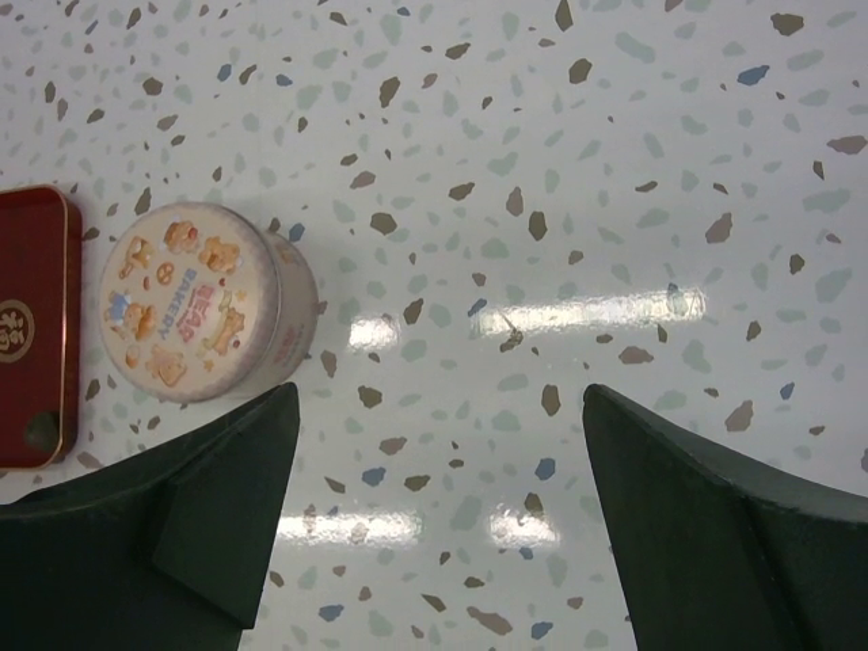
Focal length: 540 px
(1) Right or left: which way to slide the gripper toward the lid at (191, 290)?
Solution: left
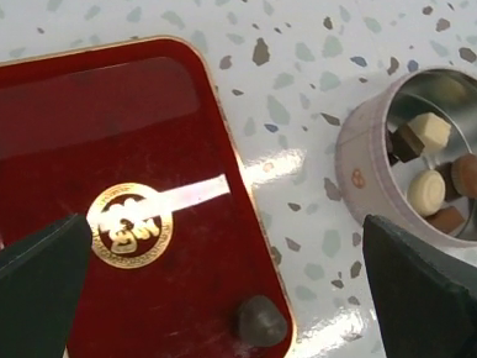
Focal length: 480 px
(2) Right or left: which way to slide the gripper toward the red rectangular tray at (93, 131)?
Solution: left
